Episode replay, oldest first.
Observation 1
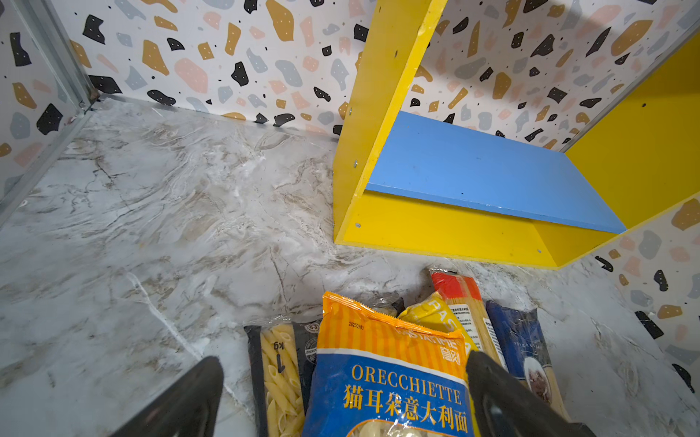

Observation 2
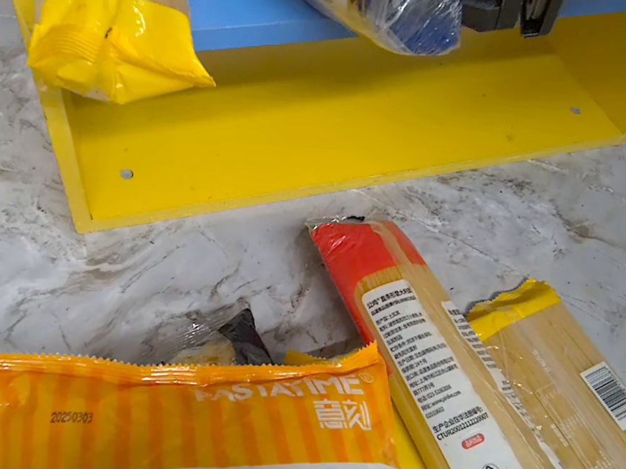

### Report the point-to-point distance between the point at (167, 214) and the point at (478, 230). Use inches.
9.9 inches

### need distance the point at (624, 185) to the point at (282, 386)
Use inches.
16.5 inches

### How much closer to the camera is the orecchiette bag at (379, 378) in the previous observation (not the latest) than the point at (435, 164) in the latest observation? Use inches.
8.8 inches

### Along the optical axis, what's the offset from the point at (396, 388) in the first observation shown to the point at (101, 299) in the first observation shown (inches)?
2.7 inches

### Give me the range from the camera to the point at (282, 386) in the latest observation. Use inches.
8.4 inches

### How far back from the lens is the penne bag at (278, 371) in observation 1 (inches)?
10.1 inches

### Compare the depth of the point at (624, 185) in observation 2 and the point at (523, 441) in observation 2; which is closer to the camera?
the point at (523, 441) in observation 2

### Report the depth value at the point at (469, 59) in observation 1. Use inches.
21.6 inches

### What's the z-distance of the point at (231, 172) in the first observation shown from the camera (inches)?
18.0 inches

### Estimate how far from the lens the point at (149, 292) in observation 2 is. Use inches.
12.6 inches

